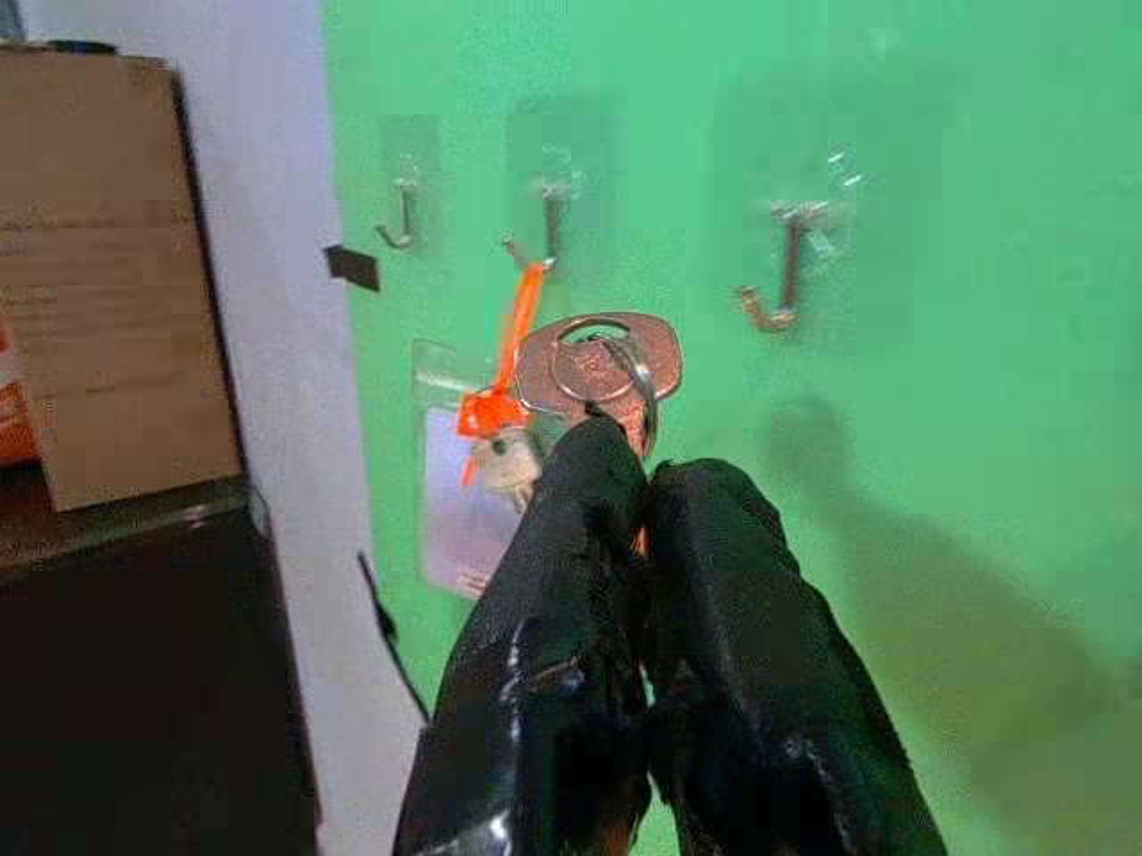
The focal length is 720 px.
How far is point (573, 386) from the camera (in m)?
0.12
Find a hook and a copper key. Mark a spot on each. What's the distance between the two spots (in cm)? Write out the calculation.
Hook: pixel (405, 186), depth ≈ 28.7 cm
Copper key: pixel (564, 373), depth ≈ 11.7 cm
Gap across the image ≈ 10.8 cm
Depth gap = 28.7 - 11.7 = 17.0 cm
Total distance = √(gap across the image² + depth gap²) = √(10.8² + 17.0²) = 20.1 cm
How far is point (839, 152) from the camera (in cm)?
14.0
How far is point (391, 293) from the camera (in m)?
0.33
